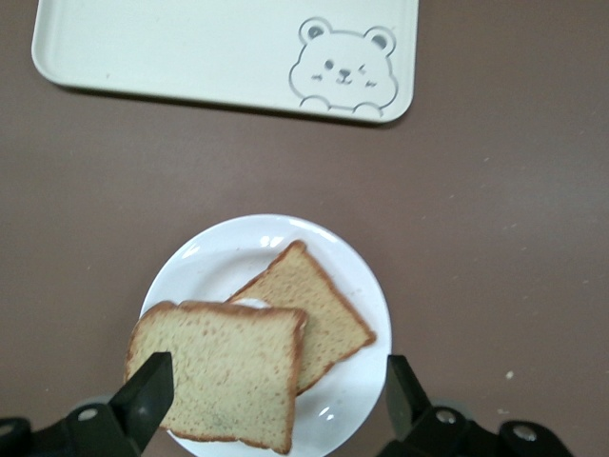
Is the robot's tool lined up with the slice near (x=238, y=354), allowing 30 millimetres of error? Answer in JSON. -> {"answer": false}
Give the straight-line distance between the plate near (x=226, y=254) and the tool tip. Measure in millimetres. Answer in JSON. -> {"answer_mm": 194}
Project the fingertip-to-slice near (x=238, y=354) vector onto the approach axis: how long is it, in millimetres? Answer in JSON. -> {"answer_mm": 127}
